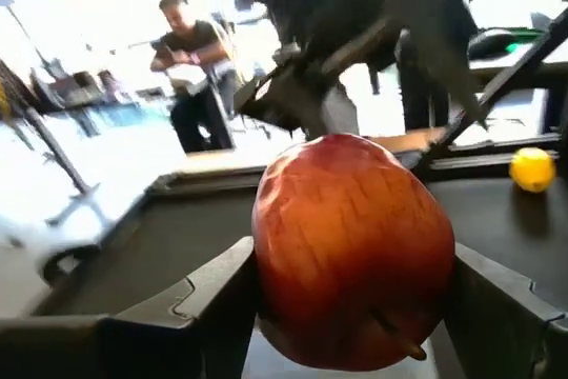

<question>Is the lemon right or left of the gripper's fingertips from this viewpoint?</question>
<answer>Right.</answer>
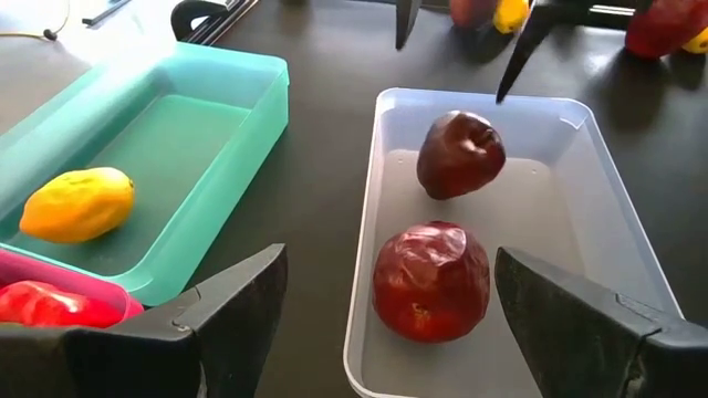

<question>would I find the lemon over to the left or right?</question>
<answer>Left.</answer>
